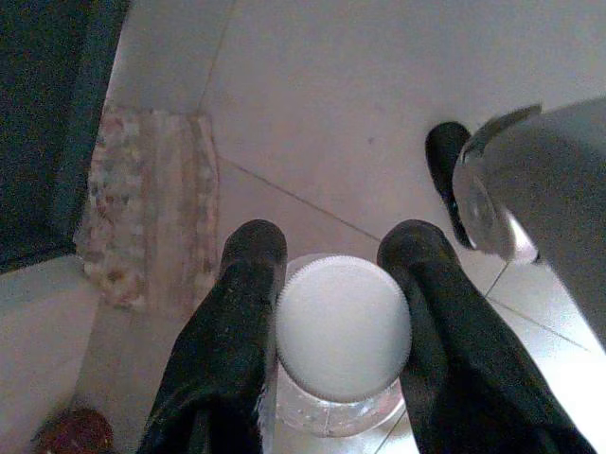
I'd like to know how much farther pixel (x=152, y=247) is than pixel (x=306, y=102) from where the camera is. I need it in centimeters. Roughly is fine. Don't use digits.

Fourteen centimetres.

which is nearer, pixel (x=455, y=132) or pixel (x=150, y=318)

Pixel (x=455, y=132).

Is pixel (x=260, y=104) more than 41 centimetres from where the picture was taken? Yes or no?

Yes.

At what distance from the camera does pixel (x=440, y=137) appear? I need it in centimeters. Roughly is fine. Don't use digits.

Fifty-seven centimetres.

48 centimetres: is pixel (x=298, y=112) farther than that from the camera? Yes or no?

Yes.

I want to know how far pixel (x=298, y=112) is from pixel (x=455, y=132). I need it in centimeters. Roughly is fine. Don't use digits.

Twenty-five centimetres.

